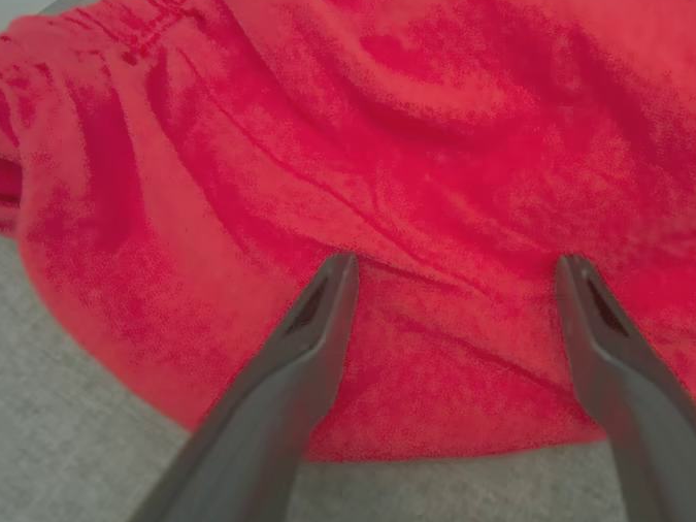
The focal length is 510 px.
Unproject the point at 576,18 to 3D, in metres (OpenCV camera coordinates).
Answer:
(0.045, -0.049, 0.093)

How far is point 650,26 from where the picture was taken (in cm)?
8.8

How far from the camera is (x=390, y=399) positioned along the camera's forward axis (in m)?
0.097

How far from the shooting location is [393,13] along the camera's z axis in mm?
115

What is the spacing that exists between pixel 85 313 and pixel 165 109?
0.162ft

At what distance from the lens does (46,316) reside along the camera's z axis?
127 millimetres

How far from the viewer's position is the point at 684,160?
0.085 meters

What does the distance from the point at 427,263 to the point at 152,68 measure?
0.274 ft

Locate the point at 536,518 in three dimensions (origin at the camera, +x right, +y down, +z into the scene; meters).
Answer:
(0.034, 0.047, 0.087)

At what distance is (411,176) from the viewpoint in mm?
109

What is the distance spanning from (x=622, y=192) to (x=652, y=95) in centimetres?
1.9

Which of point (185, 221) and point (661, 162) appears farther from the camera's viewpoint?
point (185, 221)

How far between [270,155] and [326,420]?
0.195 ft

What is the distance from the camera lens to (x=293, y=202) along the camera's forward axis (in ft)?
0.370

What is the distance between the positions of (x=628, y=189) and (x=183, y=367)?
0.308 ft

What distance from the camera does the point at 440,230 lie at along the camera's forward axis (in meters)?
0.105

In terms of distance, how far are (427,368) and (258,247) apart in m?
0.044

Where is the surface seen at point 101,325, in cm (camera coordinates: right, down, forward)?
(-4.8, 1.2, 10.8)

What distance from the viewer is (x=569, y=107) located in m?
0.097

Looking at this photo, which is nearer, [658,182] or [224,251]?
[658,182]
